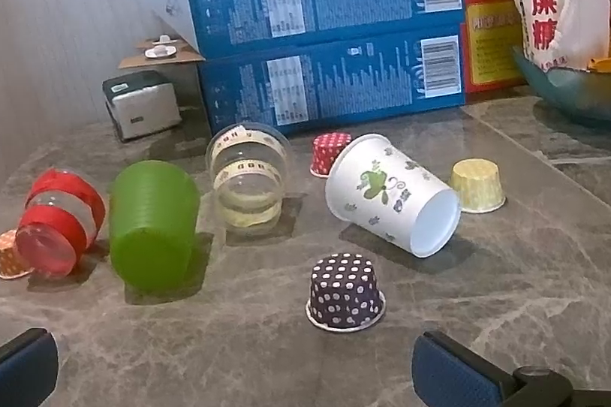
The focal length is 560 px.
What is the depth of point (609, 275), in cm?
29.4
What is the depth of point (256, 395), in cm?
28.1
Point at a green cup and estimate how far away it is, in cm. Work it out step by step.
Location: (152, 197)
Endpoints: (147, 291), (157, 160)
Size in pixels = √((157 - 147)² + (291 - 160)²) = 131 px
Actual size ≈ 9.8 cm
Distance = focal length × actual size / size in pixels = 560 × 9.8 / 131 = 41.9 cm
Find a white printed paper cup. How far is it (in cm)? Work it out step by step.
Location: (377, 187)
Endpoints: (337, 158), (446, 241)
Size in pixels = √((446 - 337)² + (241 - 158)²) = 137 px
Actual size ≈ 9.3 cm
Distance = focal length × actual size / size in pixels = 560 × 9.3 / 137 = 38.0 cm
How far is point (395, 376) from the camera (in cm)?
27.1
